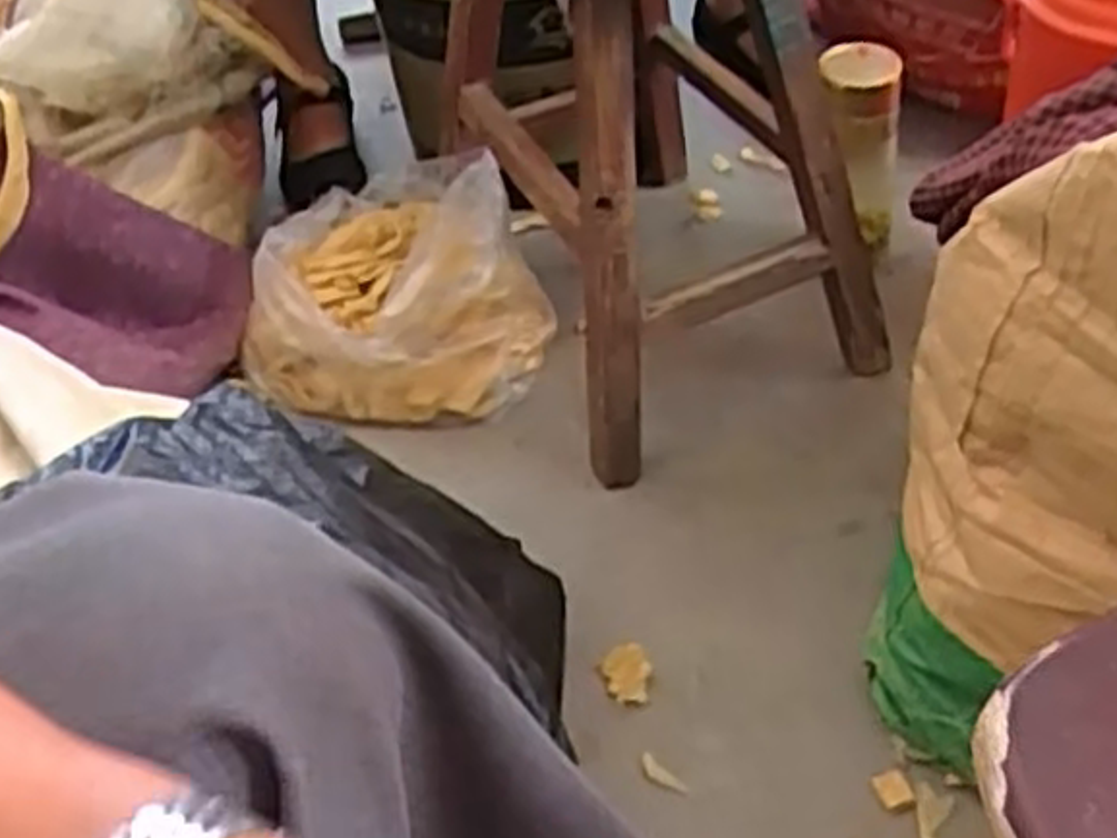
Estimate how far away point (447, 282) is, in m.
1.053
